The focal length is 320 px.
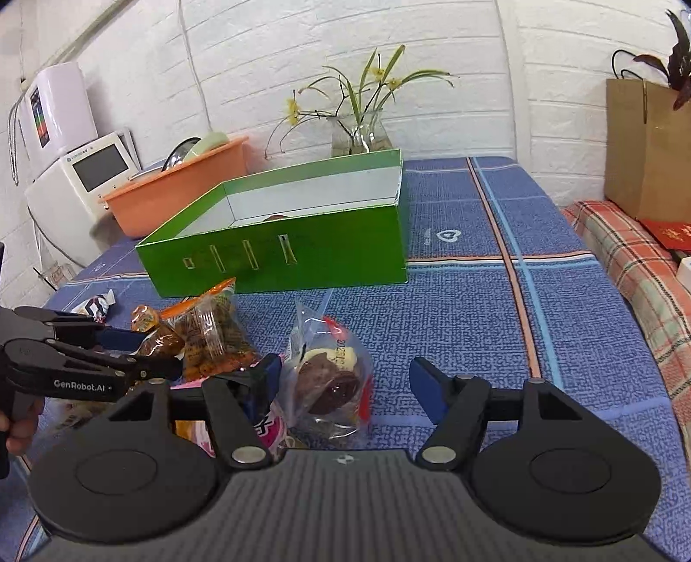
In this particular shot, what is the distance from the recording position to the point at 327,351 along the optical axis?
5.17 inches

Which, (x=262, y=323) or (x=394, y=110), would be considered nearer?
(x=262, y=323)

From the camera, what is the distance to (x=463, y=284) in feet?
0.804

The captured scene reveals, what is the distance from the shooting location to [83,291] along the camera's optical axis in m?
0.431

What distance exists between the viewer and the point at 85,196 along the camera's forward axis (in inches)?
23.49

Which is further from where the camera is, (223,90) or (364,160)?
(223,90)

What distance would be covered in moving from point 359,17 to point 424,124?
0.255 m

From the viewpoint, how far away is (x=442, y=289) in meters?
0.245

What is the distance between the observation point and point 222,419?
6.7 cm

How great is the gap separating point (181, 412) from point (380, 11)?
0.661m

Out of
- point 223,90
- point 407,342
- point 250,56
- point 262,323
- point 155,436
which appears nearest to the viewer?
point 155,436

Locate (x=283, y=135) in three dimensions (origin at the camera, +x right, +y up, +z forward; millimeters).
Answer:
(-135, 314, 643)

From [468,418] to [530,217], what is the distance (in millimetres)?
324

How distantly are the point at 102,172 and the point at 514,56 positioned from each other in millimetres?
988

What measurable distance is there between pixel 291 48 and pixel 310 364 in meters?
0.645

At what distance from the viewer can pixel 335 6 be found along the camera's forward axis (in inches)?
17.89

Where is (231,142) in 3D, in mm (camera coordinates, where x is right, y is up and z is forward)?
(-214, 260, 544)

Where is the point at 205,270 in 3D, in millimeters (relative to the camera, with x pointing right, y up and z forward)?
(-134, 10, 291)

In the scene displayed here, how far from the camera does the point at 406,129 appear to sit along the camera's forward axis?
0.576 meters

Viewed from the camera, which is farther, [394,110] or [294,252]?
[394,110]

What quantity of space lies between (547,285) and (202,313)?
0.859 feet

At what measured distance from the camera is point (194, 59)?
56.6 centimetres

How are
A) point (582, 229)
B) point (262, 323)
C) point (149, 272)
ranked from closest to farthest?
point (262, 323)
point (149, 272)
point (582, 229)
